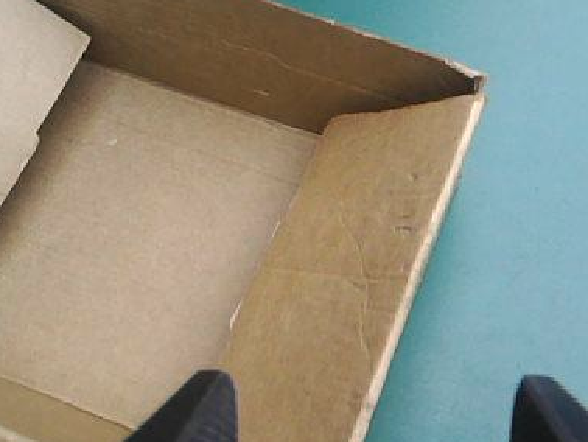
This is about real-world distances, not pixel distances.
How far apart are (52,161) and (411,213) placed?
230 millimetres

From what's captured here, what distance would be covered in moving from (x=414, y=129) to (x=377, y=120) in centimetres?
3.6

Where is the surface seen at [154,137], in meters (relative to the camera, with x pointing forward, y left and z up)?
(0.432, 0.076, 0.046)

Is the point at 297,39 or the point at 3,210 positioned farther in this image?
the point at 3,210

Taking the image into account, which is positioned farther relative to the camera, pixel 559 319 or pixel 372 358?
pixel 559 319

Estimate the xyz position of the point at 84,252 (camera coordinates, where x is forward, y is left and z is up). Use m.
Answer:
(0.416, 0.109, -0.017)

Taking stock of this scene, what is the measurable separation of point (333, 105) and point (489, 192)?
0.10 meters

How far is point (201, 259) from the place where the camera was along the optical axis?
0.41 metres

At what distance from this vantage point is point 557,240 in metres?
0.38

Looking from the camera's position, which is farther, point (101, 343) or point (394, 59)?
point (101, 343)

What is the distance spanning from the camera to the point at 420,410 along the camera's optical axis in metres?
0.36

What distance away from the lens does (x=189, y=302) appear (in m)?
0.40

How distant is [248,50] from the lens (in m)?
0.36

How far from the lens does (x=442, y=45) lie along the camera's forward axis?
1.405 ft

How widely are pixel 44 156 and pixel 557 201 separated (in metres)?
0.28

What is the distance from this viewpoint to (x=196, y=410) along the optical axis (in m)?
0.10

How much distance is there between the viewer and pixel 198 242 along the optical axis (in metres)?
0.41

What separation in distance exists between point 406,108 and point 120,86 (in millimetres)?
184

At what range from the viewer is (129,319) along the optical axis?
401 mm

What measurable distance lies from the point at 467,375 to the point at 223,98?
0.20 metres

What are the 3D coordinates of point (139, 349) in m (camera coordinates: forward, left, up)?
(0.395, 0.077, -0.064)
